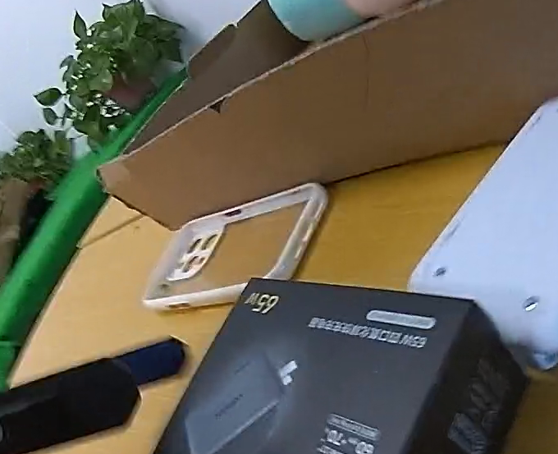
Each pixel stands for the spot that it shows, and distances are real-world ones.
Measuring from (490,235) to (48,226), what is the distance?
1455 millimetres

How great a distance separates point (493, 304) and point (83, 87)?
142.9cm

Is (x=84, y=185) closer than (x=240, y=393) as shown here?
No

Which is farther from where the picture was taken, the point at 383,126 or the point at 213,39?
the point at 213,39

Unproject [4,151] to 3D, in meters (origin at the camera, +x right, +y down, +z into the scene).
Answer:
(-1.419, -0.462, 2.331)

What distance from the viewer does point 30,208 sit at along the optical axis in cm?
165.2

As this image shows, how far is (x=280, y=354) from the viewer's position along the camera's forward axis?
146mm

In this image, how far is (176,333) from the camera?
31.4 centimetres

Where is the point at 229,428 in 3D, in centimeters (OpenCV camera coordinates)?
(-1.6, 5.7, 14.2)

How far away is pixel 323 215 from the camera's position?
11.03 inches

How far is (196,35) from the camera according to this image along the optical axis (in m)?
1.41

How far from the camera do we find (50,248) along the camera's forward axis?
1.12 metres

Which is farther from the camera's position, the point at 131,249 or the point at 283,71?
the point at 131,249

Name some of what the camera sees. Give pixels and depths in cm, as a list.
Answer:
- charger box [347,440]: 11.0 cm

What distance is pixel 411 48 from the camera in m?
0.19

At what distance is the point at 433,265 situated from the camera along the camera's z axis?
0.515 feet

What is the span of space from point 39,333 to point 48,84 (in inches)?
62.92

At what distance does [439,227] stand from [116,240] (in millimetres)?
458
